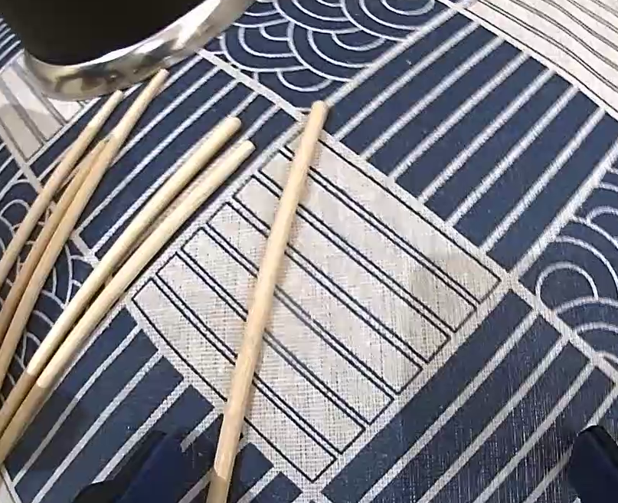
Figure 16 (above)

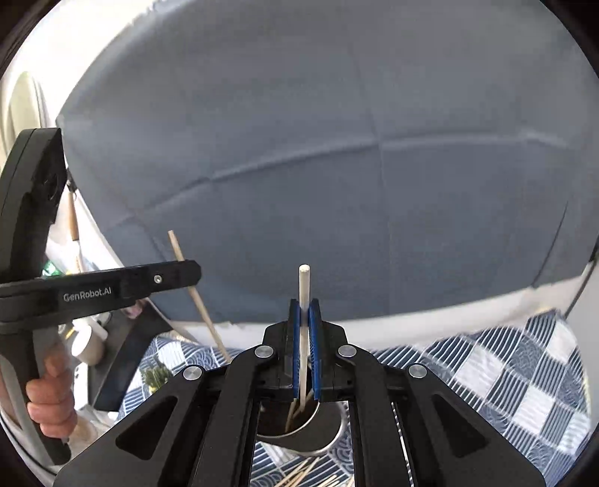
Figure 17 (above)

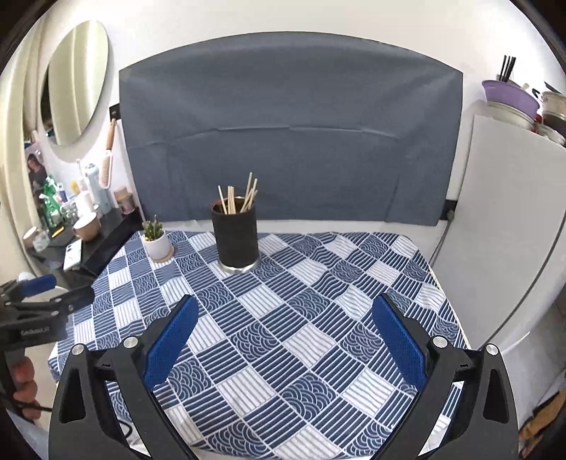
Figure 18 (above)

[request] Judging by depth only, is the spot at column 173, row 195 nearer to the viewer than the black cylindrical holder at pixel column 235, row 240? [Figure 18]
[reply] nope
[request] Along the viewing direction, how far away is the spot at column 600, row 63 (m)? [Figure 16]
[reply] approx. 0.135 m
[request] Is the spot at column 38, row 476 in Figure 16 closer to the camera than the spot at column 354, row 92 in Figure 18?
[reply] yep
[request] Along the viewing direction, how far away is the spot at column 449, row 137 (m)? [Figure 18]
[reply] approx. 0.516 m
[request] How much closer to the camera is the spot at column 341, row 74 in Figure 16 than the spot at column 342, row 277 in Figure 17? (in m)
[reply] 0.195 m
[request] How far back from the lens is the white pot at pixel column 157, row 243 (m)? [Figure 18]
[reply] approx. 0.528 m
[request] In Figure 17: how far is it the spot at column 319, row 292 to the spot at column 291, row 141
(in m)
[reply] approx. 0.236 m
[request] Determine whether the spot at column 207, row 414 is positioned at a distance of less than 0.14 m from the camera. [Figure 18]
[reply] nope
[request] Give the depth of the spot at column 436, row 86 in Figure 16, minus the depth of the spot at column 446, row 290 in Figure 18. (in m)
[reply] -0.541 m
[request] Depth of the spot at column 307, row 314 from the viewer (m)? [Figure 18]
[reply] approx. 0.429 m
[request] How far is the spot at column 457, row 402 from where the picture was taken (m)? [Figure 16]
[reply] approx. 0.107 m
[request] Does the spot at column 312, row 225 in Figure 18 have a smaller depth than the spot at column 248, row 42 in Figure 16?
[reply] nope
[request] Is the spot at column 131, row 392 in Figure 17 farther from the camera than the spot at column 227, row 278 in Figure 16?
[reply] yep
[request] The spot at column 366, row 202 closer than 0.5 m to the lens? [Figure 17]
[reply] yep
